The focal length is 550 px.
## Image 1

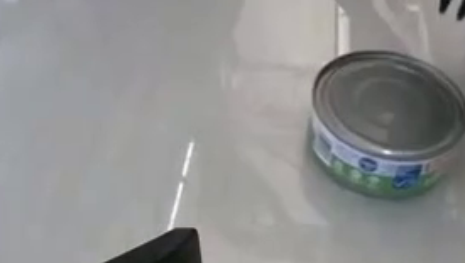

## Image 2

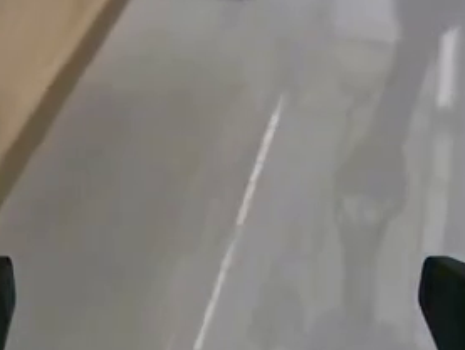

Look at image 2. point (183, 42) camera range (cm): 38.0
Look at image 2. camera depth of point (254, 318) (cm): 26.2
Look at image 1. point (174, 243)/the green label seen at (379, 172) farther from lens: green label seen at (379, 172)
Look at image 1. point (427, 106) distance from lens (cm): 28.0
